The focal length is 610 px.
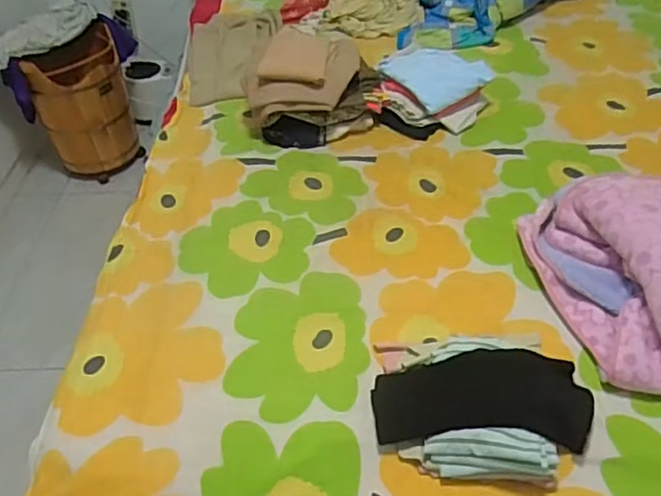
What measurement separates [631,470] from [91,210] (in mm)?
1835

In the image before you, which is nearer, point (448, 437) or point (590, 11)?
point (448, 437)

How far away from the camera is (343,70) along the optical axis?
5.067 ft

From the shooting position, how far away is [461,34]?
6.621ft

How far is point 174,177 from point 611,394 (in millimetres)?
1085

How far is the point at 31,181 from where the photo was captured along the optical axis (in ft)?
7.762

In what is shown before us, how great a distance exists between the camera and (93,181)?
2353mm

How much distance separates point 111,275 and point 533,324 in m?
0.857

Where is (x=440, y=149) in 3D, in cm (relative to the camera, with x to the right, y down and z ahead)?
(28.4, -25.3, 157.7)

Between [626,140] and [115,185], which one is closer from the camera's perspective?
[626,140]

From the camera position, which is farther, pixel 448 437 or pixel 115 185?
pixel 115 185

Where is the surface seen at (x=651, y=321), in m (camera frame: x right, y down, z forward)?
(0.550, 0.127, 1.051)

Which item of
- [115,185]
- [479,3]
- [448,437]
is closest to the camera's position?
[448,437]

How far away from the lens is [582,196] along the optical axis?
125.4cm

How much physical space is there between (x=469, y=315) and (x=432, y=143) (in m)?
0.579

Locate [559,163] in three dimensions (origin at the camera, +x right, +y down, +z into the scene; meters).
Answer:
(0.565, -0.207, 1.511)

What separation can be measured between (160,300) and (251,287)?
0.181m

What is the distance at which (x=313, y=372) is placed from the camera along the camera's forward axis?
3.587 ft

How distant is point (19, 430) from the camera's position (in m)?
1.594

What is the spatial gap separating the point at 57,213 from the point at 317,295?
4.421 feet

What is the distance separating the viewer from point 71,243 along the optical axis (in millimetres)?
2026

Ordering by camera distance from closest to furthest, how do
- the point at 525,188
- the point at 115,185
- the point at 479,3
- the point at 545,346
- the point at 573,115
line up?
1. the point at 545,346
2. the point at 525,188
3. the point at 573,115
4. the point at 479,3
5. the point at 115,185

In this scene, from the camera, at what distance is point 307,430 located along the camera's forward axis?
1.008m
